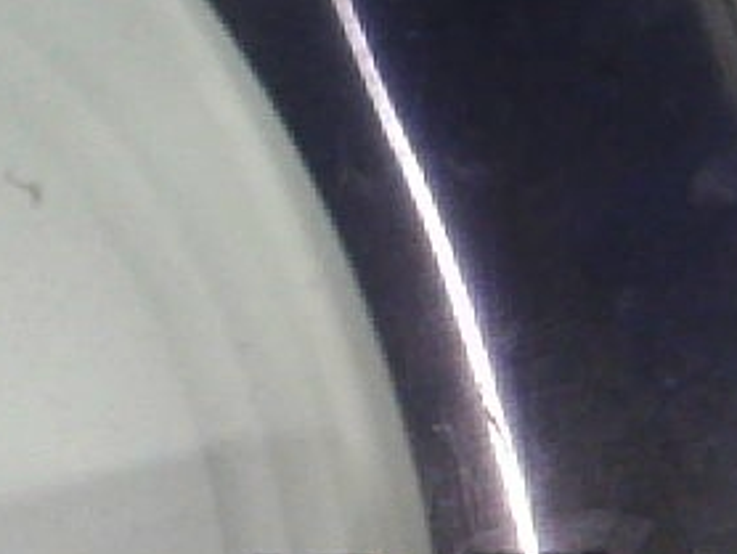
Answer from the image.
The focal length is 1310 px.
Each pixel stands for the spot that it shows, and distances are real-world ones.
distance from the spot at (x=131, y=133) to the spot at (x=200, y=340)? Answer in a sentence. The direct distance between the spot at (x=131, y=133) and the spot at (x=200, y=340) works out to 0.9 in.
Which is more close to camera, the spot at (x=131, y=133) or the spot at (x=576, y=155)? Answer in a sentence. Between the spot at (x=131, y=133) and the spot at (x=576, y=155), the one more in the foreground is the spot at (x=131, y=133).
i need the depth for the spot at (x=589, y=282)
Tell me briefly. The depth of the spot at (x=589, y=282) is 12.7 in.
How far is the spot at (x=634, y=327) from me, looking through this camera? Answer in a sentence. The image puts the spot at (x=634, y=327) at a depth of 12.3 in.
